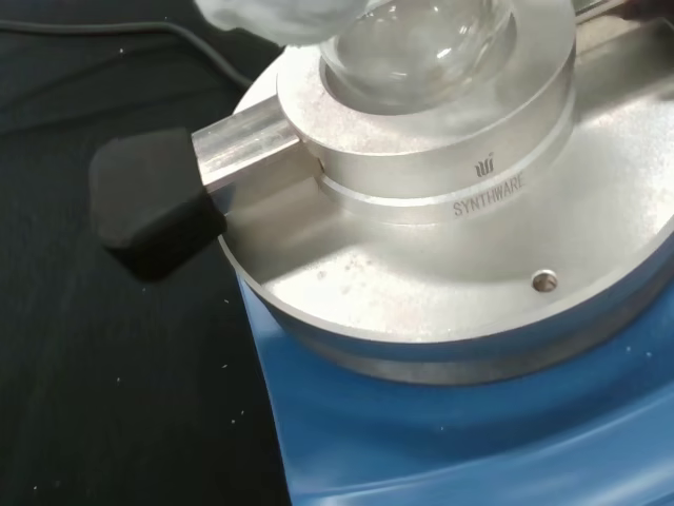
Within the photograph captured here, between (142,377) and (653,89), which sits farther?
(142,377)

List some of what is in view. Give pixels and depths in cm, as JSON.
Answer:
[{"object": "metal block", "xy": [442, 137], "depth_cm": 14.8}]

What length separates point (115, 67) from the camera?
42.9cm

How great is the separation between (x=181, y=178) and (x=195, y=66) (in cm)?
25.9

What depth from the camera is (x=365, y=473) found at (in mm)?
168

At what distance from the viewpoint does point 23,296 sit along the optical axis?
0.33m

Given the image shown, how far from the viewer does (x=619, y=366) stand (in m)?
0.16

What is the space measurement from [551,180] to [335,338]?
68 millimetres

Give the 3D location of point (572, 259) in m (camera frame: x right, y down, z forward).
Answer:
(0.054, 0.001, 0.150)

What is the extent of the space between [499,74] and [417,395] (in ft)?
0.28

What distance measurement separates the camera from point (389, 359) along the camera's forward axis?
6.47 inches

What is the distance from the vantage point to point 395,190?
0.524ft

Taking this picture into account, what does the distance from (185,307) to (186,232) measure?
0.436 ft

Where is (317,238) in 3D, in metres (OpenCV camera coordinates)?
(-0.006, -0.004, 0.176)

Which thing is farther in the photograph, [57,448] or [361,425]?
[57,448]

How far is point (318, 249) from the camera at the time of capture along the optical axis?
0.17 m

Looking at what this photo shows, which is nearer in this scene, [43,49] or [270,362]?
[270,362]

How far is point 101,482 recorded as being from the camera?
0.25m
